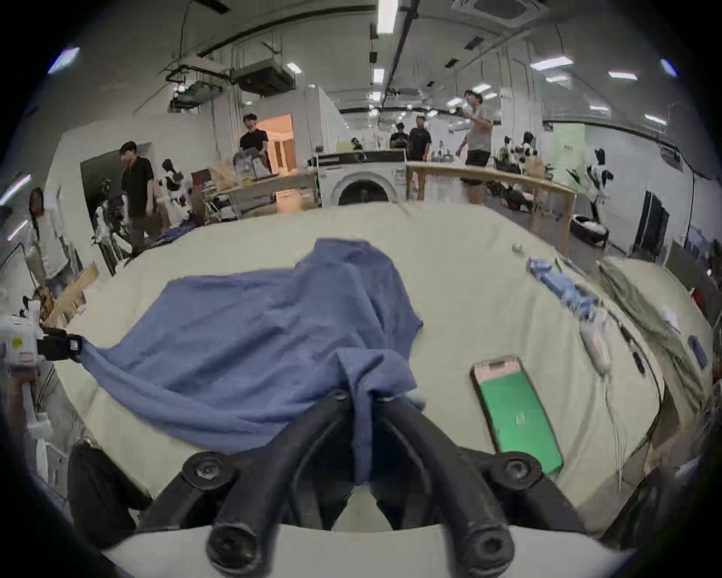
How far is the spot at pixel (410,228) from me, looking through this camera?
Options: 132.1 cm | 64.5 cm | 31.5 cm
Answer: 64.5 cm
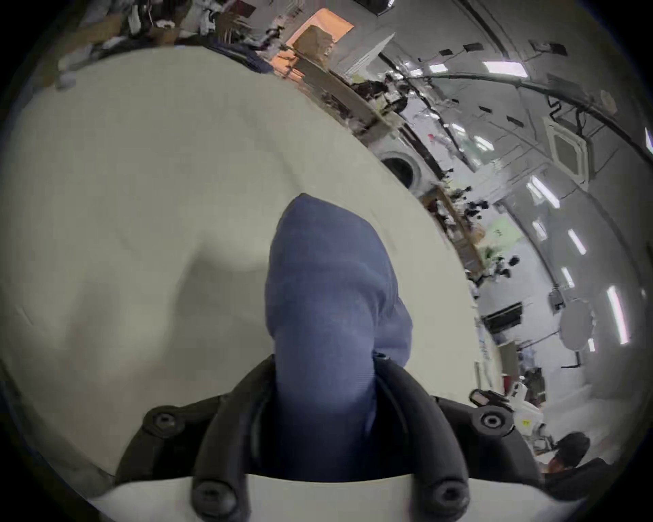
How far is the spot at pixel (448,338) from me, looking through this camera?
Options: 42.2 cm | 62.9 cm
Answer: 42.2 cm
